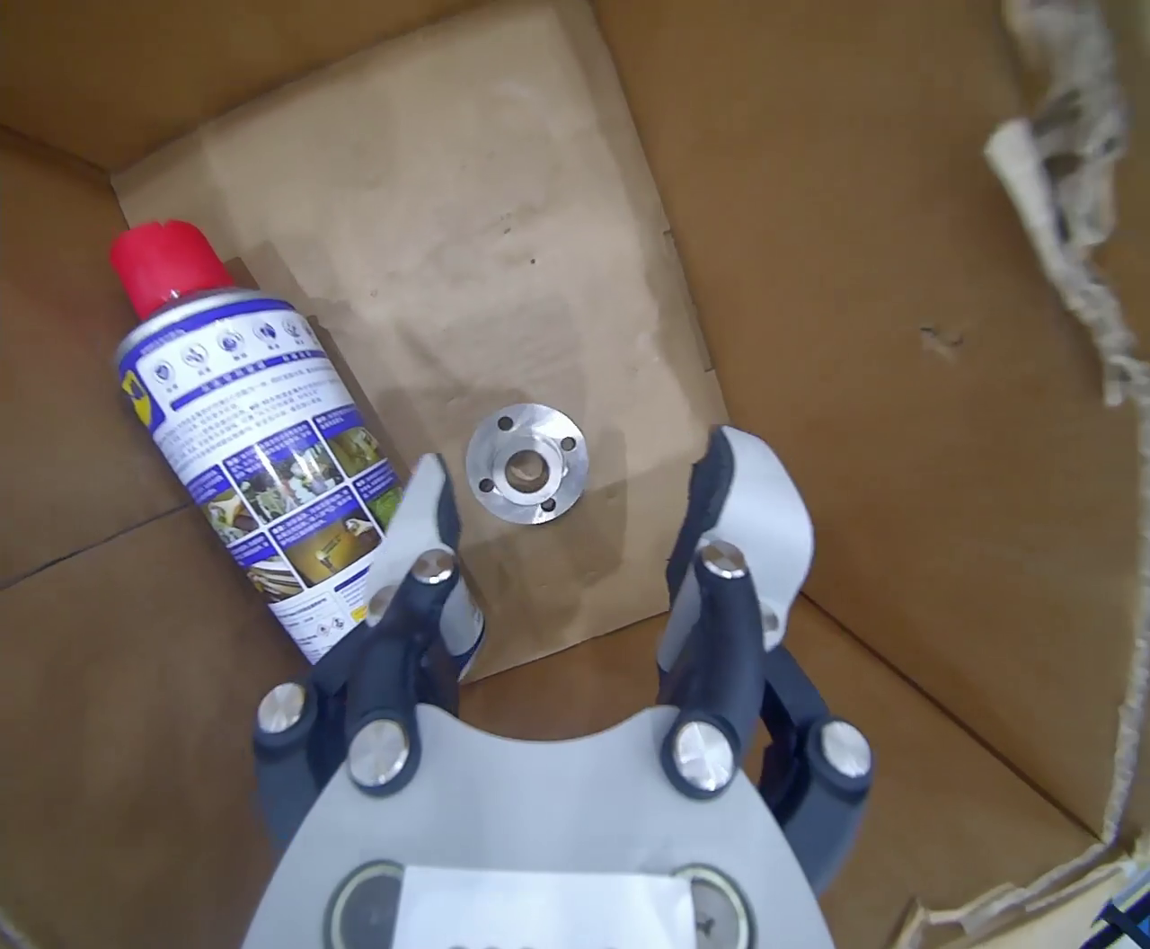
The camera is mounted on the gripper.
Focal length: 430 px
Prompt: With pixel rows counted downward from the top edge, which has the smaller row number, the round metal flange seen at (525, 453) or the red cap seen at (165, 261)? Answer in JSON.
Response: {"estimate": "the red cap"}

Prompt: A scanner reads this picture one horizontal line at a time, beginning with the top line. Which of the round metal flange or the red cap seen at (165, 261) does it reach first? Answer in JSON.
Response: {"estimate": "the red cap"}

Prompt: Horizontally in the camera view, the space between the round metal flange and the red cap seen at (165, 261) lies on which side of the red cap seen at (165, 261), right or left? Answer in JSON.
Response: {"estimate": "right"}

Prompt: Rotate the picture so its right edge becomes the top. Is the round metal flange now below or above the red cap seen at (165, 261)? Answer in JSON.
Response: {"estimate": "above"}

